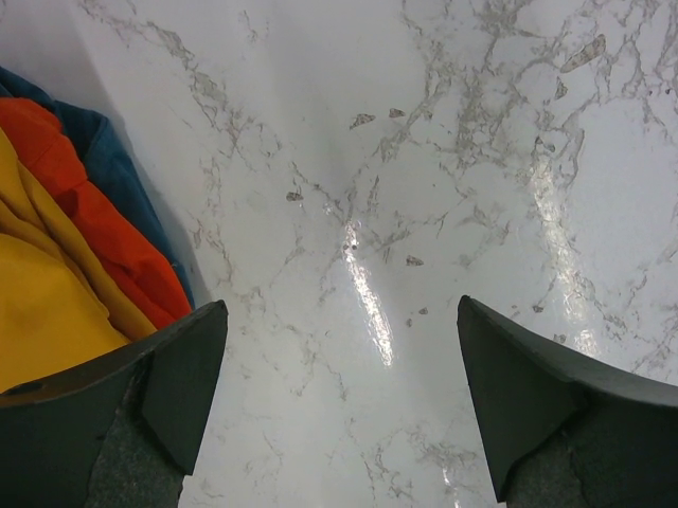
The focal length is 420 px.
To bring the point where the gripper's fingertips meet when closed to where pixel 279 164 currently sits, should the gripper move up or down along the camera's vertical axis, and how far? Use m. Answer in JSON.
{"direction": "up", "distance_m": 0.076}

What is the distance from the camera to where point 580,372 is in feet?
0.266

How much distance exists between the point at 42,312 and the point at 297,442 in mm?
185

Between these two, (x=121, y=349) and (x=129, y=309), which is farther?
(x=129, y=309)

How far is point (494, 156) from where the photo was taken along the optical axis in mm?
242

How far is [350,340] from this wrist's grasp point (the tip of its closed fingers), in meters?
0.135

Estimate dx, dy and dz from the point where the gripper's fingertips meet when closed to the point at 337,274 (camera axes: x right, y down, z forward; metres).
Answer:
(-0.003, -0.006, 0.121)

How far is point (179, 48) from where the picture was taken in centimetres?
25.1

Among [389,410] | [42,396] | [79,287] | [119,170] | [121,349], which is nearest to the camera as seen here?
[42,396]

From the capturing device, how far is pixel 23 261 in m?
0.194

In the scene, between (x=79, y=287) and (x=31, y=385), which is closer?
(x=31, y=385)

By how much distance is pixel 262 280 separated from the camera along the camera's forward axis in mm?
277

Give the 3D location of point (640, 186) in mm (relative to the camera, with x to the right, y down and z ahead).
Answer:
(170, -40, 236)

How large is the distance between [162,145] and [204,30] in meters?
0.075

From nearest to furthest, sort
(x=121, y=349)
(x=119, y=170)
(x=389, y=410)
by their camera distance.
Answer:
(x=121, y=349), (x=119, y=170), (x=389, y=410)

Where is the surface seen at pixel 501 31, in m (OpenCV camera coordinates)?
(0.087, -0.125, 0.228)

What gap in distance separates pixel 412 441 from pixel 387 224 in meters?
0.154

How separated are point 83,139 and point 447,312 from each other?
25.0 centimetres

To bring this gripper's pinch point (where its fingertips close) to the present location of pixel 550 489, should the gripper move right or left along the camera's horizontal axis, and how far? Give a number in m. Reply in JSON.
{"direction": "right", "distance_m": 0.043}

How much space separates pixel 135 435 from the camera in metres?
0.084

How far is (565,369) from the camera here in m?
0.083

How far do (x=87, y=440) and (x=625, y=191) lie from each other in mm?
274

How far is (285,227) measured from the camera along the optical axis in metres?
0.267

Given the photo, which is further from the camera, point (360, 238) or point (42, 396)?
point (360, 238)

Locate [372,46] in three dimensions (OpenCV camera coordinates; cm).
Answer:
(1.6, -12.1, 23.7)

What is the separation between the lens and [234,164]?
26.2 cm

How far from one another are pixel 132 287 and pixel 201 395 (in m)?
0.148
